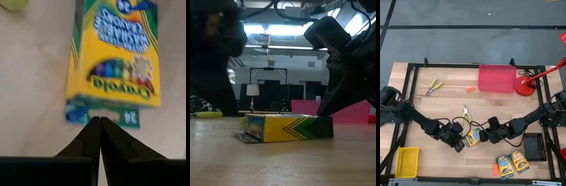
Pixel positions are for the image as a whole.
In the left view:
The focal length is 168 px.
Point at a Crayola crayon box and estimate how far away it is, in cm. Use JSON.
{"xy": [115, 56], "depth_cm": 12.5}
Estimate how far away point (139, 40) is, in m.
0.14
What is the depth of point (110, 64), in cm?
12.2
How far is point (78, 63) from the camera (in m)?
0.12
